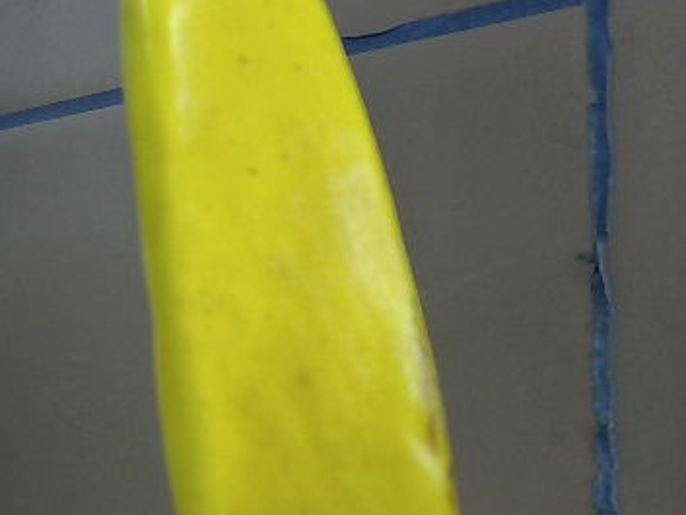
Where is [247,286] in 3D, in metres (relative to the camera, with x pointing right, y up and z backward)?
(-0.013, -0.004, -0.118)

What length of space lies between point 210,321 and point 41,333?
396 millimetres

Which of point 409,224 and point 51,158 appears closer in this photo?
point 409,224

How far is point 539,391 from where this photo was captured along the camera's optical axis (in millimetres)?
350

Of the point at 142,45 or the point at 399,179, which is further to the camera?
the point at 399,179

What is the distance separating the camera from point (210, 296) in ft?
0.38

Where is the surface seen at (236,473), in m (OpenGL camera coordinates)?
(-0.013, -0.027, -0.111)

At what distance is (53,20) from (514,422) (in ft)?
1.21

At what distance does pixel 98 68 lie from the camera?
506 mm

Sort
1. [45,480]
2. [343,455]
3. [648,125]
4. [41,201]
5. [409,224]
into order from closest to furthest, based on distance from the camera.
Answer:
[343,455] → [648,125] → [409,224] → [45,480] → [41,201]

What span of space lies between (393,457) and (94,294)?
38.0 cm

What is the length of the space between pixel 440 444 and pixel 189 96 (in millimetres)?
59

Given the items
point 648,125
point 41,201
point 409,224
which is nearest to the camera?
point 648,125

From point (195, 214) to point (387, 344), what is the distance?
3.1 centimetres

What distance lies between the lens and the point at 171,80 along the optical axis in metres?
0.13

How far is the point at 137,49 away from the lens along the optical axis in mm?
132

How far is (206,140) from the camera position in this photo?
0.12 meters

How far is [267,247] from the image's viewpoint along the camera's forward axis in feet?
0.40

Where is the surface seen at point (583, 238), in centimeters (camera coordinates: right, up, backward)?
(9.1, 0.7, -35.5)

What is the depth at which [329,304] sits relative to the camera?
0.12 meters

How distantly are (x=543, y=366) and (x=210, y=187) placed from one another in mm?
252

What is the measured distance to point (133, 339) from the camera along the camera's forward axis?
0.45 metres

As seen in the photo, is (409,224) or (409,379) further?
(409,224)
